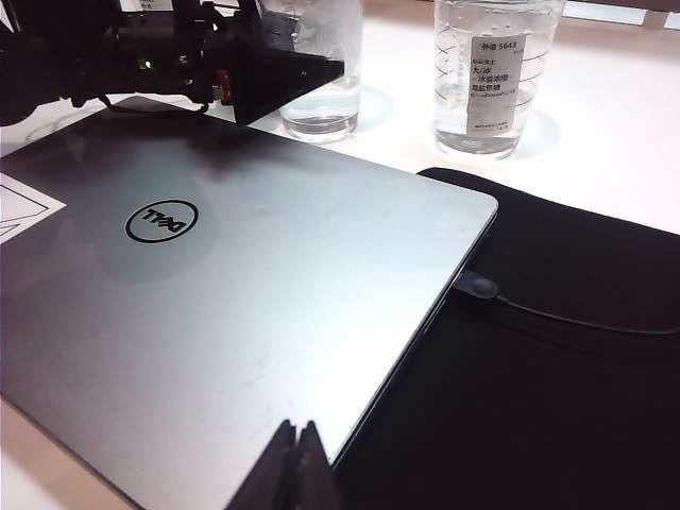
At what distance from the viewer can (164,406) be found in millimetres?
191

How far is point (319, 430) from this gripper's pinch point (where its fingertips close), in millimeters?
90

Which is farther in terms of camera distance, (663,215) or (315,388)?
(663,215)

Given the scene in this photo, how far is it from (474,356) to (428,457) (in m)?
0.054

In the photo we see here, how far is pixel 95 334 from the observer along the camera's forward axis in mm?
219

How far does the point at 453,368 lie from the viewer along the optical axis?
0.218 metres

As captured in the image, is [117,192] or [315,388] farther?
[117,192]

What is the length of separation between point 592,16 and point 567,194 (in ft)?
1.372

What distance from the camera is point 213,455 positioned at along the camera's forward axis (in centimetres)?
17.5

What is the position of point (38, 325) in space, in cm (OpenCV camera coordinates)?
(-14.2, 3.3, 22.4)

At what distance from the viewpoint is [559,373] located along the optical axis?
8.48 inches

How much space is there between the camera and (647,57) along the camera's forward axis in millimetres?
505

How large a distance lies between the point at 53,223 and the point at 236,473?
19.7cm

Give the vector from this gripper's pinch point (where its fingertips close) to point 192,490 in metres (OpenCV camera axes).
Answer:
(-0.043, 0.044, 0.070)

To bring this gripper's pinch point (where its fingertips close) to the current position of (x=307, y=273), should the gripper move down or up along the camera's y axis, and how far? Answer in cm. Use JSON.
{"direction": "up", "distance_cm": 2.7}

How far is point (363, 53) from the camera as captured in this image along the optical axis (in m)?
0.536

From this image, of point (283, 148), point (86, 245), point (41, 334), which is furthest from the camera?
point (283, 148)

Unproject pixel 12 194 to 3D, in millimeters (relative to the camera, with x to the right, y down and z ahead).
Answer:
(-211, -37, 306)

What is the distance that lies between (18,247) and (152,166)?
9.4cm

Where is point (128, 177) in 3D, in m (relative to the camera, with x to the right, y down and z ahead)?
(-0.142, -0.049, 0.316)

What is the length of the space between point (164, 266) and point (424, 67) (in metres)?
0.366

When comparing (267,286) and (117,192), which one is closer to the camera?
(267,286)

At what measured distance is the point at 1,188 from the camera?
31.2 cm

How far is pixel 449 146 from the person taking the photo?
36.3 centimetres

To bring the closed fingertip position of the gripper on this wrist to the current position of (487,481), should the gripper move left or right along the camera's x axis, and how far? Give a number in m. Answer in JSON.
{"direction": "right", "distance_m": 0.062}

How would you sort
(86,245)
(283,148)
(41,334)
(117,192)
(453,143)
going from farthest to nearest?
(453,143)
(283,148)
(117,192)
(86,245)
(41,334)

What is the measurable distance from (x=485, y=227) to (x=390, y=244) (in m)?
0.054
